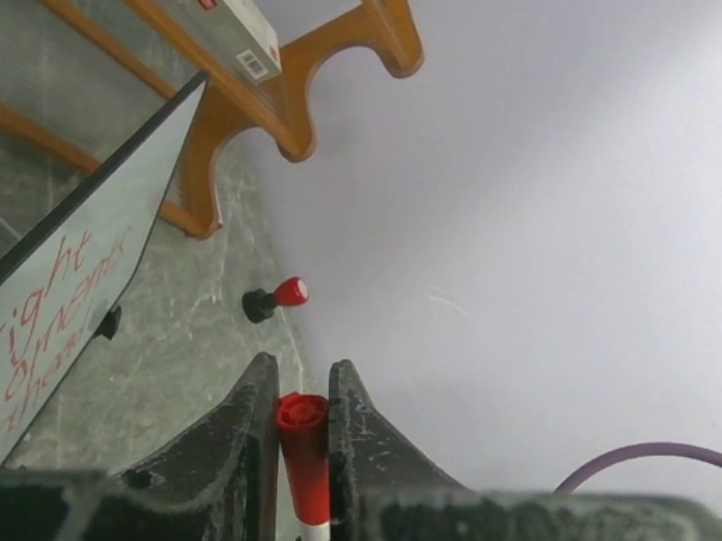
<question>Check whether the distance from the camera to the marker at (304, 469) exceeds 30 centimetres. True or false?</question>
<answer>false</answer>
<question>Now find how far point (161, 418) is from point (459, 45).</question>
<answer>Best guess: 63.1 centimetres.</answer>
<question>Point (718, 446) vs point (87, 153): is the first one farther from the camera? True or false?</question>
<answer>true</answer>
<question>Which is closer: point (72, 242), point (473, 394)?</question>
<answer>Point (72, 242) is in front.</answer>
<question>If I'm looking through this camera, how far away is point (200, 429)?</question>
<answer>9.4 centimetres.</answer>
